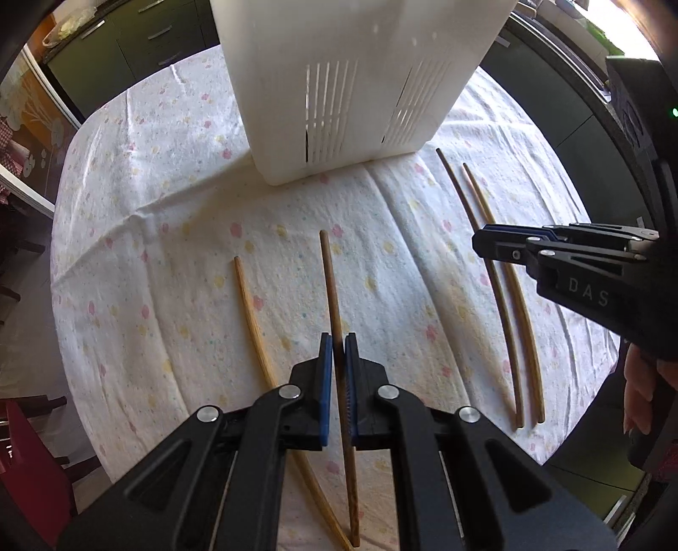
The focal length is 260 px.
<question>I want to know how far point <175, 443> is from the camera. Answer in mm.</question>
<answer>About 48 millimetres.</answer>
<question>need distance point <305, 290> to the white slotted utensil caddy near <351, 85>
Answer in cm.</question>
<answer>About 12.0 centimetres.</answer>
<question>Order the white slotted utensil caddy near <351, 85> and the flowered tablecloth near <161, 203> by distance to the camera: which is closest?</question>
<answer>The white slotted utensil caddy.</answer>
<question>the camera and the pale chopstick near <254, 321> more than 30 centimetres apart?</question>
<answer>No.</answer>
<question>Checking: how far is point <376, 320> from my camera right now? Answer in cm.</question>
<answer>About 16.0 centimetres.</answer>
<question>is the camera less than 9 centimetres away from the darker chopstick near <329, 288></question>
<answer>No.</answer>
